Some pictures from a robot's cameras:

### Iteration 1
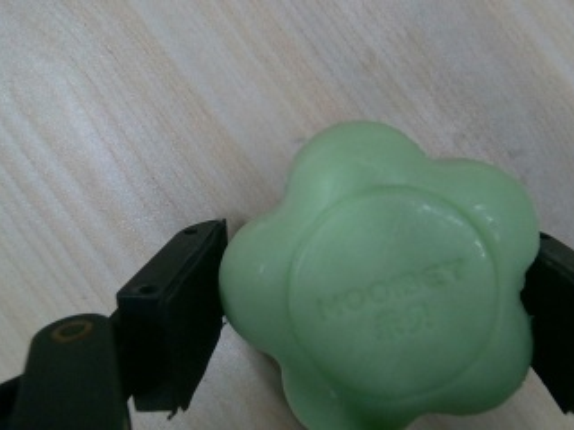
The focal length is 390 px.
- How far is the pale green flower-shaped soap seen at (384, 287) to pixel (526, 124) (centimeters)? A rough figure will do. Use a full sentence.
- Taking depth into account, the pale green flower-shaped soap seen at (384, 287) and pixel (526, 124) are 7 cm apart.
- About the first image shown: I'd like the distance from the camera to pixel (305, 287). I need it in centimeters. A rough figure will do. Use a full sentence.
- The distance from the camera to pixel (305, 287) is 6 cm.
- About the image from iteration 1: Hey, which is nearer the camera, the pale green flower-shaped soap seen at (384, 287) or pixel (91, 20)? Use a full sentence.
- Looking at the pale green flower-shaped soap seen at (384, 287) and pixel (91, 20), what sits nearer the lens is the pale green flower-shaped soap seen at (384, 287).

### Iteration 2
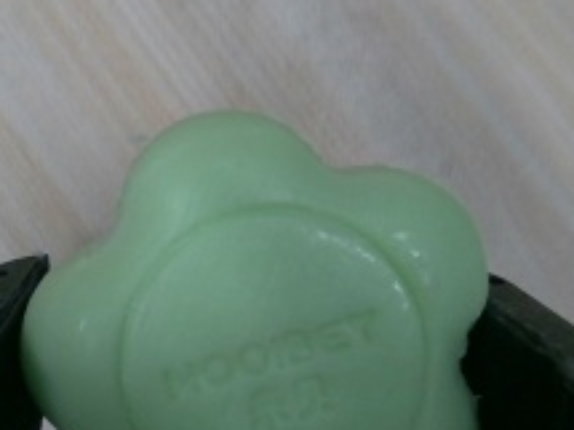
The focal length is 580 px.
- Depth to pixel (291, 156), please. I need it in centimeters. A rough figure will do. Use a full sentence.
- Measured from the camera, pixel (291, 156) is 7 cm away.
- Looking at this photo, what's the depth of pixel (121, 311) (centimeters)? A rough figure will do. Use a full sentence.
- Pixel (121, 311) appears at a camera distance of 7 cm.
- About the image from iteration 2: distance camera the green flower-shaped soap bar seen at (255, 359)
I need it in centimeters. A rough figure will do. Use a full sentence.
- In camera coordinates, the green flower-shaped soap bar seen at (255, 359) has a depth of 7 cm.

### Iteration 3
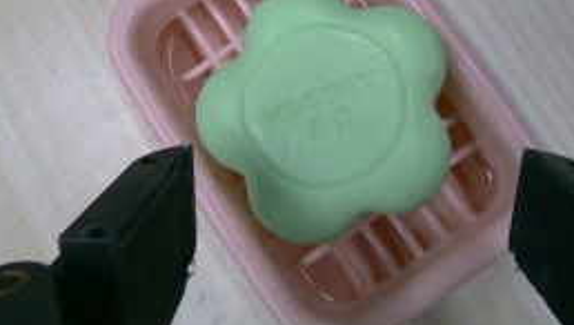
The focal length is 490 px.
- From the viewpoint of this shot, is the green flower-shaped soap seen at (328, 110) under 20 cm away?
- yes
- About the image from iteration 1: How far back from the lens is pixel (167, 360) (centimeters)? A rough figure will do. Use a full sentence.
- Looking through the camera, pixel (167, 360) is about 7 cm away.
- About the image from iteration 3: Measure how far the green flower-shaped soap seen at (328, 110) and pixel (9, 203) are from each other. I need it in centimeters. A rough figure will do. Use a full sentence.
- A straight line from the green flower-shaped soap seen at (328, 110) to pixel (9, 203) would be 13 cm long.
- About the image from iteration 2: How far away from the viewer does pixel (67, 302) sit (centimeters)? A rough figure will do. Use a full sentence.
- The z-distance from the camera to pixel (67, 302) is 7 cm.
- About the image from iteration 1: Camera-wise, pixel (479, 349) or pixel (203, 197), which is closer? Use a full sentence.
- Weighing pixel (479, 349) against pixel (203, 197) for camera distance, the nearer is pixel (479, 349).
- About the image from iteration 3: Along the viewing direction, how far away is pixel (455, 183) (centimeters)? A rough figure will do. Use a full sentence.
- The picture puts pixel (455, 183) at a depth of 15 cm.
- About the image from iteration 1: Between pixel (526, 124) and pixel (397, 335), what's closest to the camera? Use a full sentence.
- Checking pixel (526, 124) against pixel (397, 335), the one with less depth is pixel (397, 335).
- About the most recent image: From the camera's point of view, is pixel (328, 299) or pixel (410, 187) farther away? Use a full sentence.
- Of pixel (410, 187) and pixel (328, 299), the one with the larger depth is pixel (328, 299).
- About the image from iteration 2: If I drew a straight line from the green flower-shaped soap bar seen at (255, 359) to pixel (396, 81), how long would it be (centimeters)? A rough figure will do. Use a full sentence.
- A string stretched from the green flower-shaped soap bar seen at (255, 359) to pixel (396, 81) would measure 8 cm.
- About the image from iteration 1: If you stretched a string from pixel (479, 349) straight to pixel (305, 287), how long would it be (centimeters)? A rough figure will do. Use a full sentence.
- Taking depth into account, pixel (479, 349) and pixel (305, 287) are 3 cm apart.
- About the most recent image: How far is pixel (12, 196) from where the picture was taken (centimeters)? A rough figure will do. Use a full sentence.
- From the lens, pixel (12, 196) is about 18 cm away.
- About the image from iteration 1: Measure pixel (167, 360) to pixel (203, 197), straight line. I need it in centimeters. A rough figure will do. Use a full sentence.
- The distance from pixel (167, 360) to pixel (203, 197) is 5 cm.
